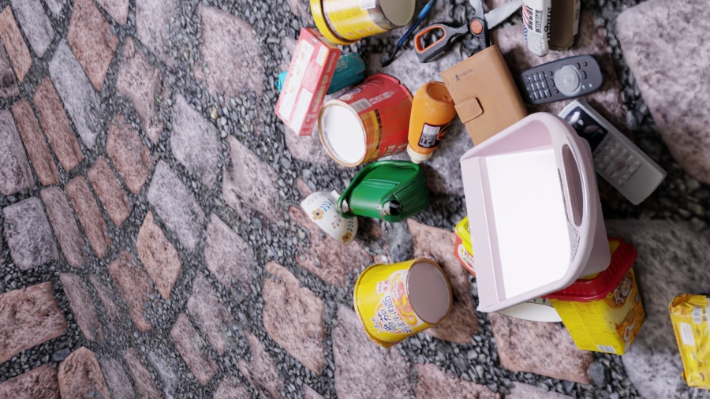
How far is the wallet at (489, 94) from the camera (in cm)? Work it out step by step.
Opposite edges: (467, 58), (503, 130)
True size across the view ≈ 11.0 cm
Apparent size = √((503 − 467)² + (130 − 58)²) = 80 px
Focal length ≈ 720 px
Depth = focal length × true size / apparent size = 720 × 11.0 / 80 = 99.0 cm
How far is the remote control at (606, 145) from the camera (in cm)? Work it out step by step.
Opposite edges: (561, 110), (653, 192)
True size across the view ≈ 15.4 cm
Apparent size = √((653 − 561)² + (192 − 110)²) = 123 px
Depth = focal length × true size / apparent size = 720 × 15.4 / 123 = 90.1 cm
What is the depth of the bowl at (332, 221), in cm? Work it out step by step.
Opposite edges: (311, 193), (353, 239)
True size across the view ≈ 11.1 cm
Apparent size = √((353 − 311)² + (239 − 193)²) = 62 px
Depth = focal length × true size / apparent size = 720 × 11.1 / 62 = 128.9 cm
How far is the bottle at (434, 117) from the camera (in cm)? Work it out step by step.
Opposite edges: (433, 81), (421, 163)
True size across the view ≈ 12.4 cm
Apparent size = √((433 − 421)² + (163 − 81)²) = 83 px
Depth = focal length × true size / apparent size = 720 × 12.4 / 83 = 107.6 cm
